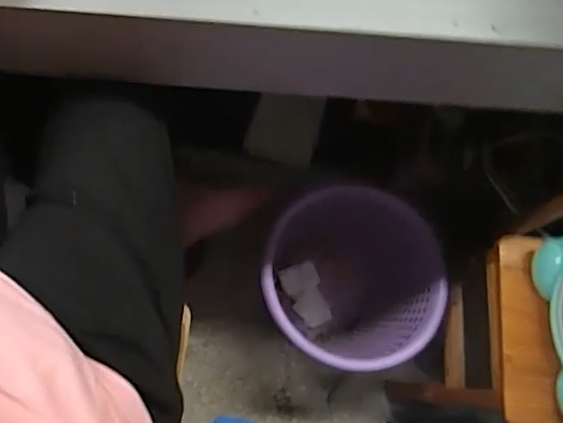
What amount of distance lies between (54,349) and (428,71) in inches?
14.83

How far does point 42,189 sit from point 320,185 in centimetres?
52.0

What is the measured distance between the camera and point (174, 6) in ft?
1.421

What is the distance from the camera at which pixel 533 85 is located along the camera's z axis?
530 mm

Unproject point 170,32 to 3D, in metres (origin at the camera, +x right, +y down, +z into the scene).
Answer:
(-0.091, -0.147, 0.445)

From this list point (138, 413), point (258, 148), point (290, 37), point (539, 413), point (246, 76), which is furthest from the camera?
point (258, 148)

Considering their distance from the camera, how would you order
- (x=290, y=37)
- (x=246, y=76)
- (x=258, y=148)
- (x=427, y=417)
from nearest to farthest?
(x=290, y=37) → (x=246, y=76) → (x=258, y=148) → (x=427, y=417)

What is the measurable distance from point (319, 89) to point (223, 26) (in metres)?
0.136

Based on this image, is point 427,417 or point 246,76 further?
point 427,417

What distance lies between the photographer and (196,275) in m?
1.091

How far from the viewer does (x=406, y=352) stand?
2.826 ft

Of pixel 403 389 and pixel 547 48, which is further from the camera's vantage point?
pixel 403 389

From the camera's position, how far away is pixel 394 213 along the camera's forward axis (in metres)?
0.938

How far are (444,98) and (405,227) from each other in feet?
1.396

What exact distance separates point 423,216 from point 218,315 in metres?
0.424

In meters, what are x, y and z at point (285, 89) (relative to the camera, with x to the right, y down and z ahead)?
(0.003, -0.119, 0.542)

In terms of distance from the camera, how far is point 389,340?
907 millimetres

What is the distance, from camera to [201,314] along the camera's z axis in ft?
3.579

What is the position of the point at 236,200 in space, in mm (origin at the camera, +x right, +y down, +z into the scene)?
(-74, -19, 898)

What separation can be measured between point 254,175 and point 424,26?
48.8 centimetres

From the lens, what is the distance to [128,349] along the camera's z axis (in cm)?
42.2

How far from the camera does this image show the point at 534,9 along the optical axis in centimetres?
48.2

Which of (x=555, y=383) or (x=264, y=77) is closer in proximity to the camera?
(x=264, y=77)
